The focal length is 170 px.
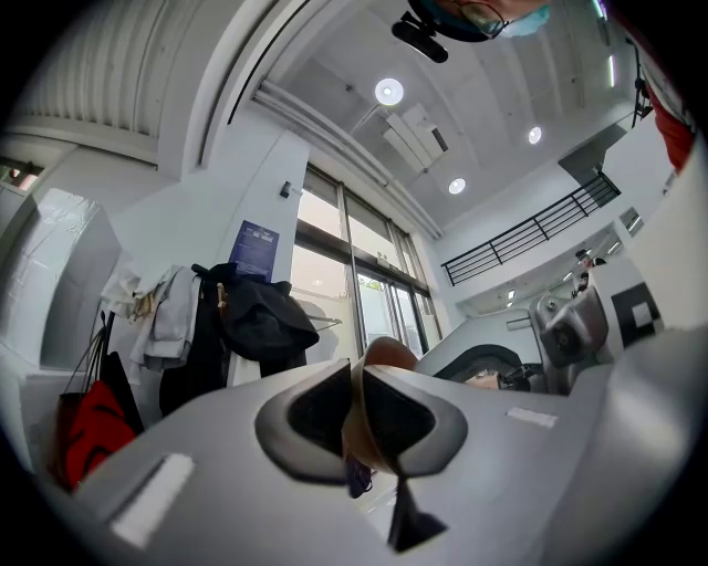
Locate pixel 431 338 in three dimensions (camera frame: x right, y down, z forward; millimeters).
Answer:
(1668, 1230, 3204)

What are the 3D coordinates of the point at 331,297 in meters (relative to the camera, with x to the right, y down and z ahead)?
(-0.247, 0.204, 1.923)

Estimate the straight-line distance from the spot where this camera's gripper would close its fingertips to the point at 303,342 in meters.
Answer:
0.59

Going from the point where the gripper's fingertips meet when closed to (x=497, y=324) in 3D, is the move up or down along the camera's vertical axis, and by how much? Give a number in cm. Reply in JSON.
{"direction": "up", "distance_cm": 2.5}

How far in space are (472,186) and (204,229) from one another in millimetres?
6815

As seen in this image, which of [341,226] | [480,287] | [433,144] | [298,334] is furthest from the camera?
[480,287]

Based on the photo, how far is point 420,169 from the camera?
376.1cm

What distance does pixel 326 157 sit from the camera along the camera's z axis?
2.84 metres

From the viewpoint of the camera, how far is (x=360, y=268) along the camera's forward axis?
2498 millimetres

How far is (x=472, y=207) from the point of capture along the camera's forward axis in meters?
5.13

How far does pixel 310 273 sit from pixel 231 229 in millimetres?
983

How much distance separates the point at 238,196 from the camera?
1.14m

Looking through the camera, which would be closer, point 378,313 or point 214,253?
point 214,253

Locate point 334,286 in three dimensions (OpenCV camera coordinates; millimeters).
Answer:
(-220, 79, 2040)

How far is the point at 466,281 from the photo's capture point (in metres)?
4.55

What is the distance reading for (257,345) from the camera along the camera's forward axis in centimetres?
47.4

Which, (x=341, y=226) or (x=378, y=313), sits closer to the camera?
(x=378, y=313)

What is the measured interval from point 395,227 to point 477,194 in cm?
347.5

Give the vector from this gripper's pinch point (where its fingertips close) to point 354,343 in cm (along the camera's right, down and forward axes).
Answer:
(1.5, 66.4, 171.8)

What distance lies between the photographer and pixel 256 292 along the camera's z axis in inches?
22.42

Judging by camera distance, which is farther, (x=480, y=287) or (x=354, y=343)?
(x=480, y=287)

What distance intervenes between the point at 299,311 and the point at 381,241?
308.3 cm

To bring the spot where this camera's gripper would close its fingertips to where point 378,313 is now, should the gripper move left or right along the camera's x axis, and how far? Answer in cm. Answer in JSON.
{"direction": "right", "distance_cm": 37.7}

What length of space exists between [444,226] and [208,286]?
22.702 feet

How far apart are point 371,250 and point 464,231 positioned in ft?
13.82

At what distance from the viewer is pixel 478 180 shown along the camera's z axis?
4.30 meters

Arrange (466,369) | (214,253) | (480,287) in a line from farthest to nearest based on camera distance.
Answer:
(480,287), (214,253), (466,369)
